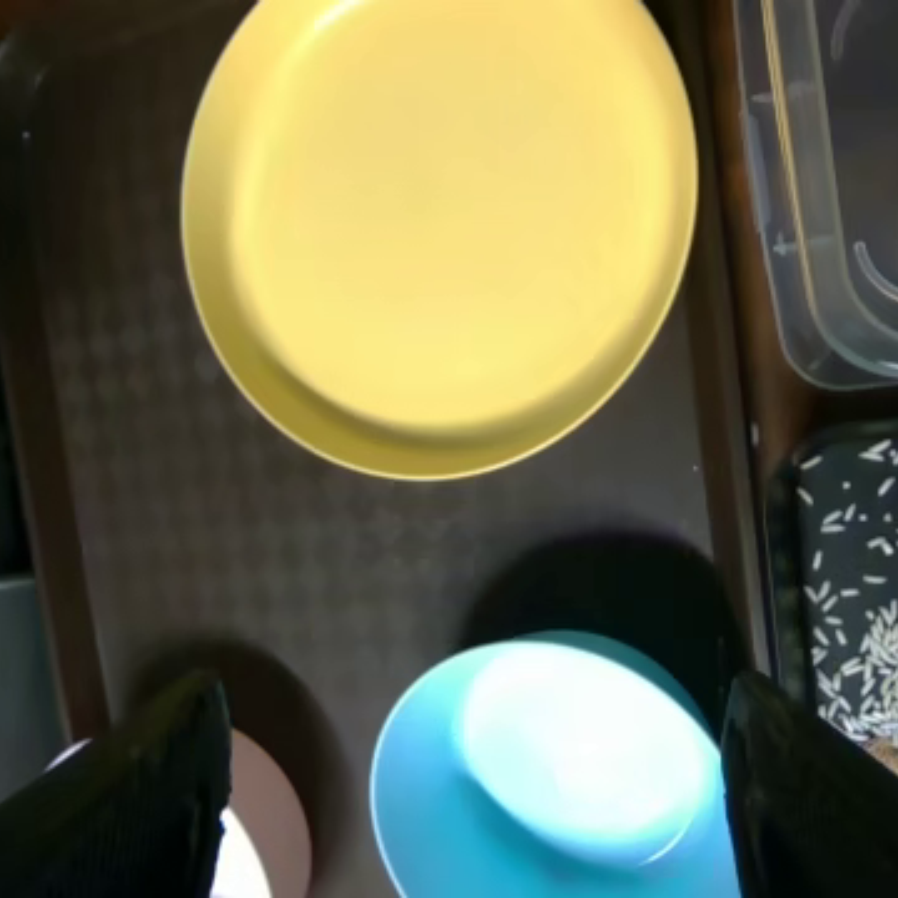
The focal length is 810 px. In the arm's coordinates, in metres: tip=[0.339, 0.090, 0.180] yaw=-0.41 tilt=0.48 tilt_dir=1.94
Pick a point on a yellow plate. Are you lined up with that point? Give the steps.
Yellow plate: at (437, 190)
Where the gripper would land: (662, 505)
Gap right in the picture ≈ -0.080 m
Gap up in the picture ≈ 0.107 m
Picture right, in the arm's axes = (cos(yaw), sin(yaw)) = (cos(-0.41), sin(-0.41)) = (0.917, -0.399)
Picture up, in the arm's axes = (-sin(yaw), cos(yaw)) = (0.399, 0.917)
Move = gap right * picture right + gap up * picture up = -0.080 * (0.917, -0.399) + 0.107 * (0.399, 0.917) = (-0.031, 0.130) m
New position = tip + move = (0.339, 0.090) + (-0.031, 0.130) = (0.308, 0.220) m
Distance to move = sqrt((-0.031)^2 + 0.130^2) = 0.134 m
Lined up (within 0.02 m)? 0.134 >= 0.02, so no
